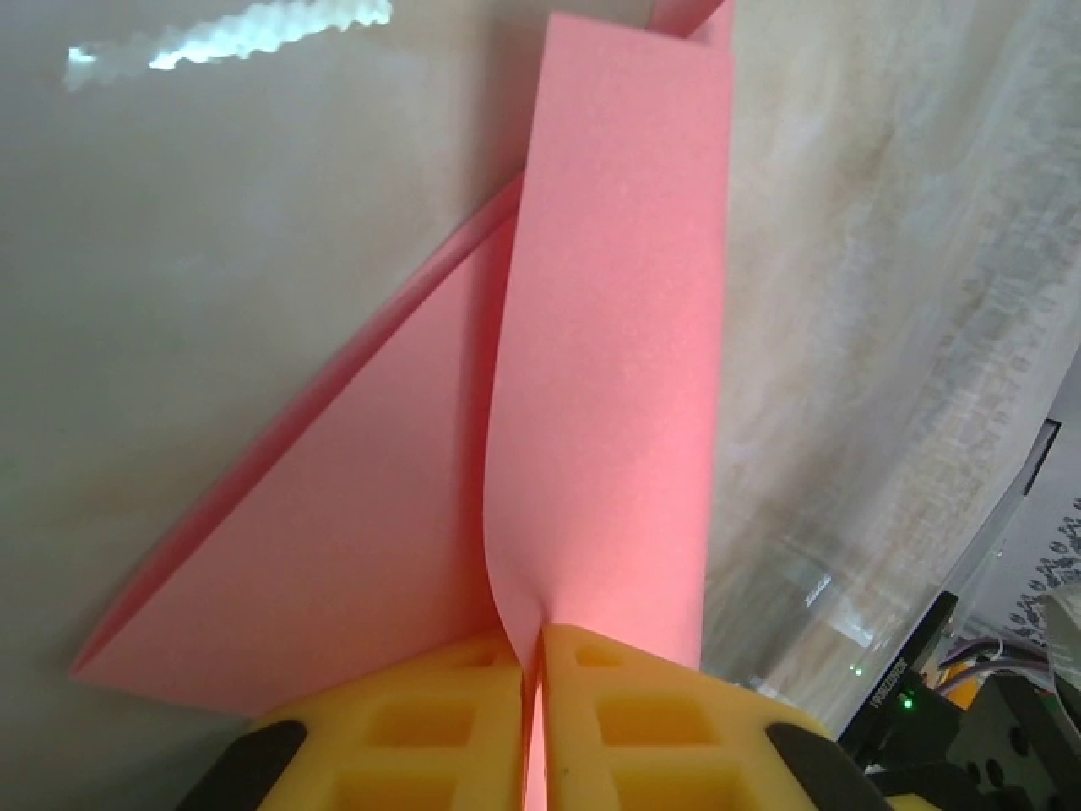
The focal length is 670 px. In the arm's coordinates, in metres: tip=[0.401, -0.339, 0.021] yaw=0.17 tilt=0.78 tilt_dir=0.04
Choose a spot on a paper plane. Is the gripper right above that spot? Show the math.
Paper plane: at (607, 338)
Where the gripper would land: (521, 642)
Offset right in the picture ≈ 0.007 m
Offset up in the picture ≈ 0.047 m
Picture right, in the arm's axes = (cos(yaw), sin(yaw)) = (cos(0.17), sin(0.17)) = (0.986, 0.169)
Picture up, in the arm's axes = (-sin(yaw), cos(yaw)) = (-0.169, 0.986)
Move = offset right × picture right + offset up × picture up = 0.007 × (0.986, 0.169) + 0.047 × (-0.169, 0.986) = (-0.001, 0.048) m
New position = tip + move = (0.401, -0.339) + (-0.001, 0.048) = (0.400, -0.291) m
Distance to move = √((-0.001)² + 0.048²) = 0.048 m
Lined up (within 0.02 m)? 0.048 ≥ 0.02, so no
